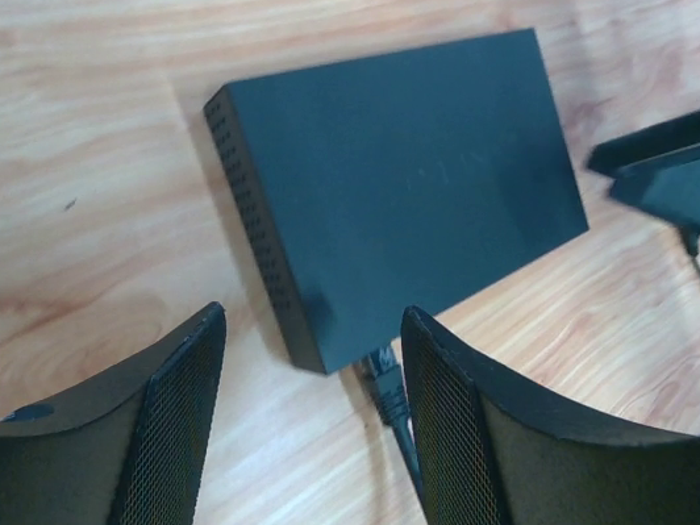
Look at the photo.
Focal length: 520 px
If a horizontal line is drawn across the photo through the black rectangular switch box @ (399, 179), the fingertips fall below it.
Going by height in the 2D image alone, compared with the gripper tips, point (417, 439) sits lower.
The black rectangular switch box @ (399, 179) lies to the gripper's right.
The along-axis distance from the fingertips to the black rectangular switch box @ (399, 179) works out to 0.061m.
